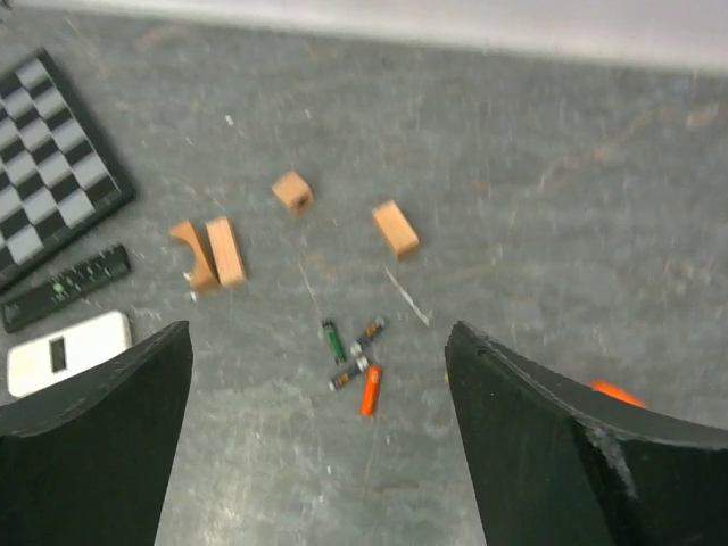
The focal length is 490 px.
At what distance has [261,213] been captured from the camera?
52.9 centimetres

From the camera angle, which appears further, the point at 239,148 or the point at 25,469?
the point at 239,148

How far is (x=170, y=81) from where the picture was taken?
62.0 centimetres

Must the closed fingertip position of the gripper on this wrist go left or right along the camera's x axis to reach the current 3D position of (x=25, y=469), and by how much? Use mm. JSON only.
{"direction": "left", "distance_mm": 32}

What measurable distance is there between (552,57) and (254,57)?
13.91 inches

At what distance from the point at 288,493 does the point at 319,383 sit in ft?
0.318

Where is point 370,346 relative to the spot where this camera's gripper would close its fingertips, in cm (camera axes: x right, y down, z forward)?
(1.9, 5.1, 31.1)

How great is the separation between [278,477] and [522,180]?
0.367 m

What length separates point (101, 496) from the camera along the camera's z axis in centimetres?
8.4

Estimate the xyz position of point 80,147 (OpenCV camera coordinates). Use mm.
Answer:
(-346, -154, 571)

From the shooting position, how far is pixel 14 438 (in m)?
0.060

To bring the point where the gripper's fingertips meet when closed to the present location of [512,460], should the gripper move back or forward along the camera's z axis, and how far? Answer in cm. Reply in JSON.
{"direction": "back", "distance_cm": 4.8}

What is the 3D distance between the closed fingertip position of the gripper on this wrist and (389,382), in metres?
0.310

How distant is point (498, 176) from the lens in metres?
0.510

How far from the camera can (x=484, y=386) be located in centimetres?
11.6

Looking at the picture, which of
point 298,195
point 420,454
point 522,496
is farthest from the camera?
point 298,195

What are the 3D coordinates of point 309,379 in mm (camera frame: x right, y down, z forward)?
(-51, 99, 455)

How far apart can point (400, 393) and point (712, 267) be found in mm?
293

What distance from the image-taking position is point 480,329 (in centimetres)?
45.4

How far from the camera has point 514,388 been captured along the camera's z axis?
9.9 centimetres

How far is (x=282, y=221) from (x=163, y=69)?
299 millimetres

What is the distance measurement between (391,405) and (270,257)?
193 millimetres

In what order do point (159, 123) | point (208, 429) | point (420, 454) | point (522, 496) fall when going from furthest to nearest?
1. point (159, 123)
2. point (208, 429)
3. point (420, 454)
4. point (522, 496)

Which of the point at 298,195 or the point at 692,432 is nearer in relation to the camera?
the point at 692,432

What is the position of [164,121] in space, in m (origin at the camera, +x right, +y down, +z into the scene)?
(-0.250, -0.190, 0.596)

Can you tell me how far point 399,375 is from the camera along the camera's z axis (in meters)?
0.447

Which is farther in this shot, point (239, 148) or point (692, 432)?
point (239, 148)
